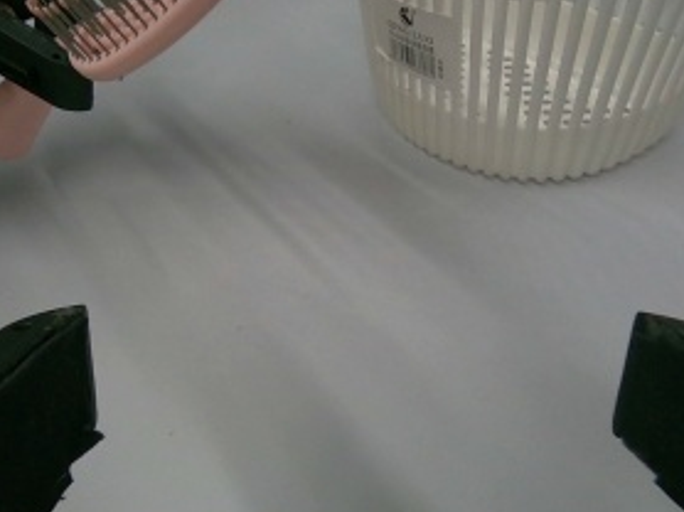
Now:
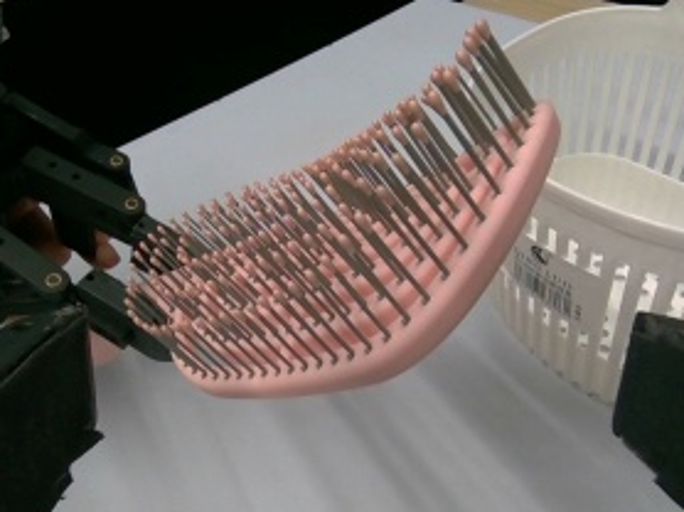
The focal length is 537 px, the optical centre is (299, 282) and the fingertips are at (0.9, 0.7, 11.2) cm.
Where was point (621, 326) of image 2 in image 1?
[475, 66]
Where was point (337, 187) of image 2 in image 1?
out of view
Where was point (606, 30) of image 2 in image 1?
out of view
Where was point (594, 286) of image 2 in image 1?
[448, 30]
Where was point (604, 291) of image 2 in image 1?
[457, 32]
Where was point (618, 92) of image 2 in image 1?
out of view
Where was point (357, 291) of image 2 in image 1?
out of view
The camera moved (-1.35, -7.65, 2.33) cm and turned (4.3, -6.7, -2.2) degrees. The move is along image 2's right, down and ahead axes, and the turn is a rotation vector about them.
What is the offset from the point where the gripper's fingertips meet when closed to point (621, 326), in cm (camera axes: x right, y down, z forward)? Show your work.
In image 1: (475, 66)
Lens distortion: small
Corrected for the turn = (475, 66) rotated by (-4.3, 6.7, 2.2) degrees = (549, 111)
Parallax in y = 111 - 326 = -215 px
Pixels from centre = 111 - 282 = -171 px
Depth = (focal length × move down - pixels from centre × move ahead) / parallax = (537 × (-7.65) - (-171) × 2.33) / (-215) = (-4108.05 - (-398.43)) / (-215) = -3709.62 / (-215) = 17.3 cm
Right of the camera = (x - centre x) × depth / focal length = (621 - 299) × 17.3 / 537 = 10.4 cm
Down from the camera = (y - centre y) × depth / focal length = (326 - 282) × 17.3 / 537 = 1.4 cm
Offset = (right, down, depth) - fingertips = (10.4, 1.4, 17.3) - (0.9, 0.7, 11.2) = (9.5, 0.7, 6.1) cm
Between the fingers? no
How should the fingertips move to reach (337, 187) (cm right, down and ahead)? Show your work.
In image 1: out of view, so can't triangulate
Depth ≈ 11.6 cm
Right of the camera = (x - centre x) × depth / focal length = (337 - 299) × 11.6 / 537 = 0.8 cm
Down from the camera = (y - centre y) × depth / focal length = (187 - 282) × 11.6 / 537 = -2.1 cm
Offset = (right, down, depth) - fingertips = (0.8, -2.1, 11.6) - (0.9, 0.7, 11.2) = (-0.1, -2.8, 0.4) cm
Between the fingers? no
